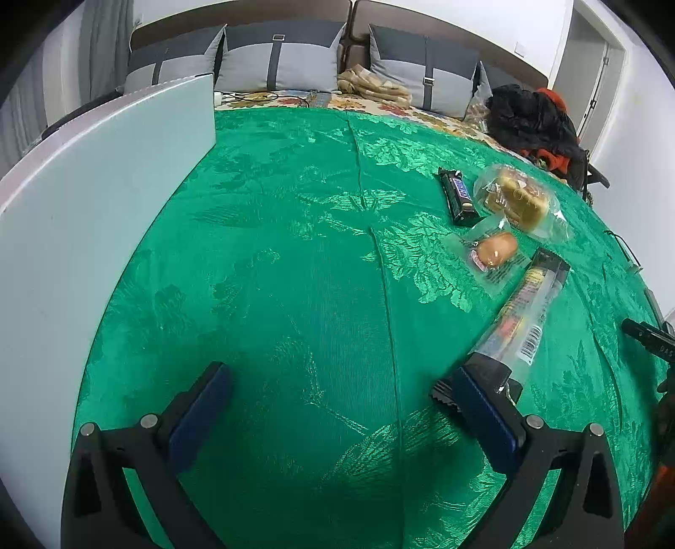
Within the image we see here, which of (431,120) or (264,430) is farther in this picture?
(431,120)

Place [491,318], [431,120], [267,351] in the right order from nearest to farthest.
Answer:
[267,351], [491,318], [431,120]

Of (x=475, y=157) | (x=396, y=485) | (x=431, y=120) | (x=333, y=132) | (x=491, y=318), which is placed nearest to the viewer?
(x=396, y=485)

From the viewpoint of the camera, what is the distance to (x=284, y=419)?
4.09 inches

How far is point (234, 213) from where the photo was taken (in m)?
0.185

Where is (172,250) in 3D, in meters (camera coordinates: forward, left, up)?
(0.154, 0.118, 0.028)

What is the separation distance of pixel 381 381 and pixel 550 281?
166 mm

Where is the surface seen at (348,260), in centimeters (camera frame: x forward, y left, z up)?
(16.9, -0.5, 1.9)

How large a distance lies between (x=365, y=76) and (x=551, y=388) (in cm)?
120.8

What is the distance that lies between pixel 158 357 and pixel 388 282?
14.2cm

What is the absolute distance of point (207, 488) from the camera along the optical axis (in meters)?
0.076

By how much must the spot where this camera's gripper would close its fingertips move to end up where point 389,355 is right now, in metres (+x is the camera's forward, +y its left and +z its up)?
(0.000, -0.025, 0.001)

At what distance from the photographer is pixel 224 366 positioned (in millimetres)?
102

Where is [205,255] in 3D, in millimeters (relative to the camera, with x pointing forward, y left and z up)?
(155, 90, 23)

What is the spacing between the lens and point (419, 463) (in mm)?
97

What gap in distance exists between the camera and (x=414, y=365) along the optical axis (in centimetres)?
12.9

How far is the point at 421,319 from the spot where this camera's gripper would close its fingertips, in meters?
0.053

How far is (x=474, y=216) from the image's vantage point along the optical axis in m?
0.210

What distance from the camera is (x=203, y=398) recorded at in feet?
0.266

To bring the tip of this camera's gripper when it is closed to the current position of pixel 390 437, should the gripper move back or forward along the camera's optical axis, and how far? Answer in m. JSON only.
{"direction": "back", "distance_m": 0.026}

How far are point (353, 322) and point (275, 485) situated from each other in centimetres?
9.3

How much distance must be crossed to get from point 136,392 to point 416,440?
14.0cm

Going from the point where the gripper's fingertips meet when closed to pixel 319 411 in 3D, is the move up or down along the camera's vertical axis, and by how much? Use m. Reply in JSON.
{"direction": "down", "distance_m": 0.020}

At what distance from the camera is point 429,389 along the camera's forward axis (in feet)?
0.399

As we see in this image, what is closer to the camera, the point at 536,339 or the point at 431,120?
the point at 536,339

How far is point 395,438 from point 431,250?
0.137m

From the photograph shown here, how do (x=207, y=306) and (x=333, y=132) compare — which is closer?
(x=207, y=306)
